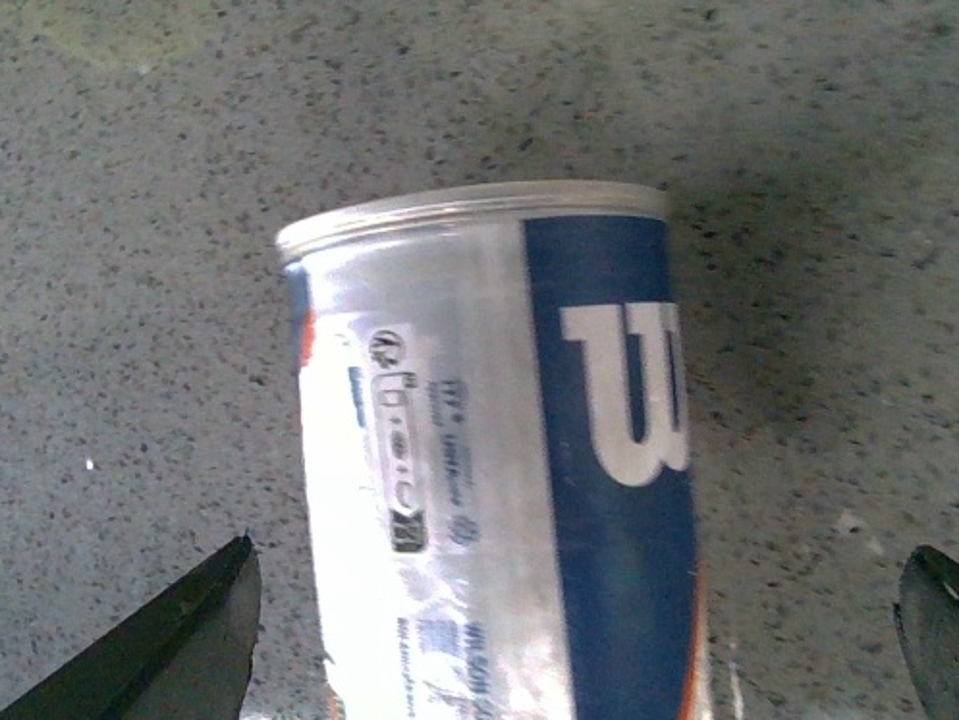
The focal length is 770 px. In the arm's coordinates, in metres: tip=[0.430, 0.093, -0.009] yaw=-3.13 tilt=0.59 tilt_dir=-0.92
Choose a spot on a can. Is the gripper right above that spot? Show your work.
Can: pixel (494, 412)
Going straight down, the gripper lands at: (595, 536)
Gap right in the image ≈ -0.015 m
Gap up in the image ≈ 0.019 m
Image right, in the arm's axes = (cos(yaw), sin(yaw)) = (cos(-3.13), sin(-3.13)) = (-1.000, -0.012)
Image up, in the arm's axes = (-sin(yaw), cos(yaw)) = (0.012, -1.000)
Move = gap right × image right + gap up × image up = -0.015 × (-1.000, -0.012) + 0.019 × (0.012, -1.000) = (0.015, -0.019) m
Goal = tip + move = (0.430, 0.093) + (0.015, -0.019) = (0.445, 0.074) m
Length of the move = √(0.015² + (-0.019)²) = 0.024 m
Lined up (within 0.02 m)? 0.024 ≥ 0.02, so no
